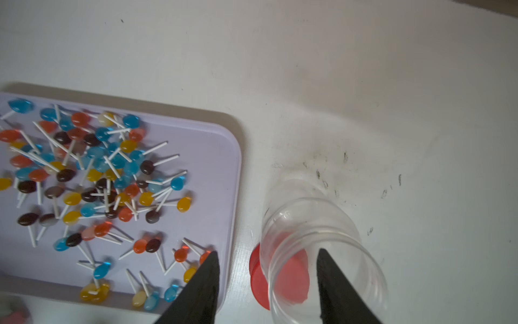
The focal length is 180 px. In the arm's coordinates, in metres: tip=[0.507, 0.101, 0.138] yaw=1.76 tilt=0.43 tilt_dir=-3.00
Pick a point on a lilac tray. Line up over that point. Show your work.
Lilac tray: pixel (205, 145)
Where the gripper would land: (262, 200)
Offset right in the picture ≈ -0.066 m
Offset up in the picture ≈ 0.060 m
Picture right, in the arm's axes = (cos(yaw), sin(yaw)) = (cos(1.76), sin(1.76)) = (-0.188, 0.982)
Picture up, in the arm's axes = (-sin(yaw), cos(yaw)) = (-0.982, -0.188)
Move = offset right * picture right + offset up * picture up = -0.066 * (-0.188, 0.982) + 0.060 * (-0.982, -0.188) = (-0.047, -0.076) m
Goal = tip + move = (0.507, 0.101) + (-0.047, -0.076) = (0.460, 0.025) m
Distance to move = sqrt((-0.047)^2 + (-0.076)^2) = 0.089 m
Lined up to begin with (within 0.02 m)? 0.089 >= 0.02, so no
